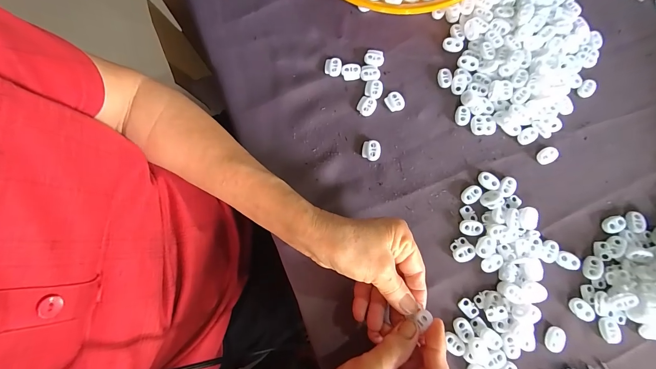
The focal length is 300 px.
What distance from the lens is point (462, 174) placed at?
31.5 cm

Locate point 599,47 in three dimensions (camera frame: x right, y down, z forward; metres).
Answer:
(0.316, -0.159, 0.345)

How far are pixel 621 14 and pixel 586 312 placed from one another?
351 millimetres

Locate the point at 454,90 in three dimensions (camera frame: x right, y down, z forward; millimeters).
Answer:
(142, -106, 334)

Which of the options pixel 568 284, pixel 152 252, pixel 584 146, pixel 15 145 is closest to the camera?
pixel 15 145

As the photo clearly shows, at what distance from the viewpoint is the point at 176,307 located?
0.281 m

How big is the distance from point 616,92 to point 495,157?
0.544 ft

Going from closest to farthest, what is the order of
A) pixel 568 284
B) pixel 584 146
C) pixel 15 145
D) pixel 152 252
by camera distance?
pixel 15 145
pixel 152 252
pixel 568 284
pixel 584 146

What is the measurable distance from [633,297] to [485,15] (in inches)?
12.67

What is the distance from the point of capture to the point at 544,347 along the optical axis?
0.278m

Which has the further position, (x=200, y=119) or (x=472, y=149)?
(x=472, y=149)

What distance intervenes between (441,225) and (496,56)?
20.2 centimetres

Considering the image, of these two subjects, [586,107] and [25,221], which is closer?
[25,221]

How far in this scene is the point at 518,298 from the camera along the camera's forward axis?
277mm

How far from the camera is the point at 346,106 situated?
0.333 metres

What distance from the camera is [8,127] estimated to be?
0.527 feet

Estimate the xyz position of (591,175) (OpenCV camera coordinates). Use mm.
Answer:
(280, -10, 315)

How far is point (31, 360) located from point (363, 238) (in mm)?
216

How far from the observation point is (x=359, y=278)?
23.8 centimetres

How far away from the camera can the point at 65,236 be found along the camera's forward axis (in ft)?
0.612

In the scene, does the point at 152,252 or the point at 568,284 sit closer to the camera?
the point at 152,252

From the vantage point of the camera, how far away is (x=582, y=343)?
0.277 meters

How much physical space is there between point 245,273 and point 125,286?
0.134 metres
